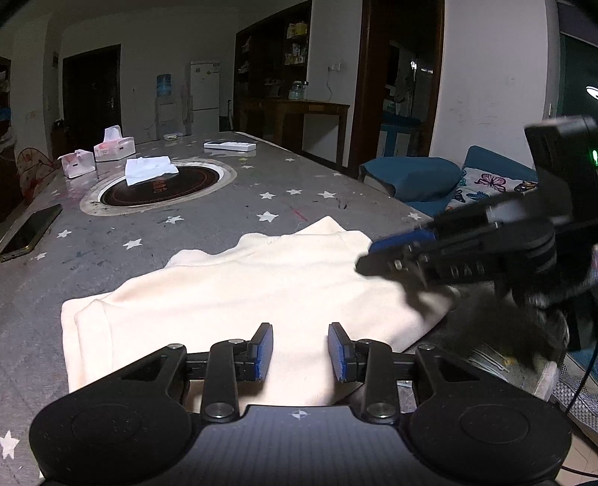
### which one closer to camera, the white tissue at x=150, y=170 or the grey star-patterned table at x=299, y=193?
Looks like the grey star-patterned table.

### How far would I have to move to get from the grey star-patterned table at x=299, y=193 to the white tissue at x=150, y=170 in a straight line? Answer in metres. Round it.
The distance is about 0.36 m.

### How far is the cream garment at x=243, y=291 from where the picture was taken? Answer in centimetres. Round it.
I'd say 19 cm.

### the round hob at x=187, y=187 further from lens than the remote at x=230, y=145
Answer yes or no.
no

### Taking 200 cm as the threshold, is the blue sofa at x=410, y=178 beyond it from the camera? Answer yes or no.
no

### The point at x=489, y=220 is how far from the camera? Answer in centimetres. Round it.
The point at x=489, y=220 sits about 16 cm away.

